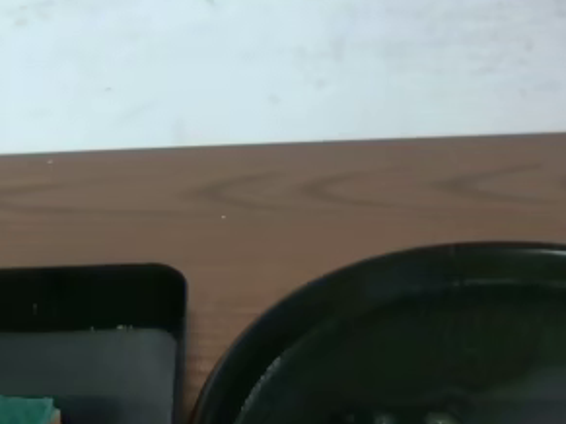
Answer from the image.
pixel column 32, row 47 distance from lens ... 0.530 m
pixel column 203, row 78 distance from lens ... 0.562 m
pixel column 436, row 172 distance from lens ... 0.549 m
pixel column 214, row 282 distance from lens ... 0.407 m
